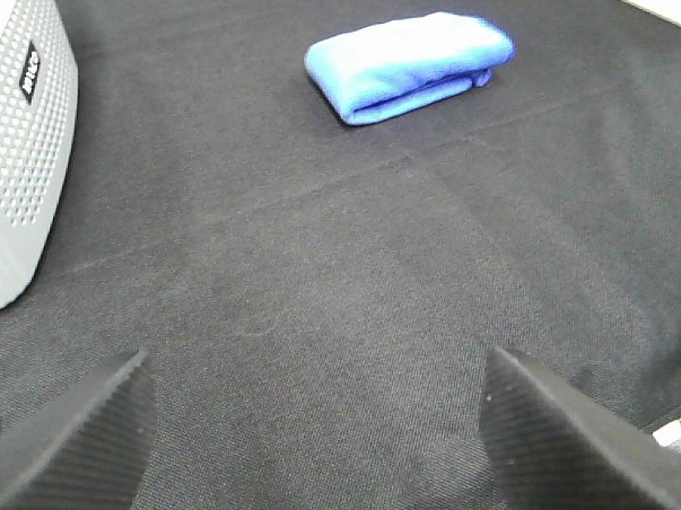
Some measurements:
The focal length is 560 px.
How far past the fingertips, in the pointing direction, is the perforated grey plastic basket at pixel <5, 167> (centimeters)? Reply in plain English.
To be level with the perforated grey plastic basket at pixel <5, 167>, the gripper must still advance 28.1 cm.
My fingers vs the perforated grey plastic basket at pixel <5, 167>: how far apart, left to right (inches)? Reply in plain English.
To be in line with the perforated grey plastic basket at pixel <5, 167>, the fingertips should slide 8.3 in left.
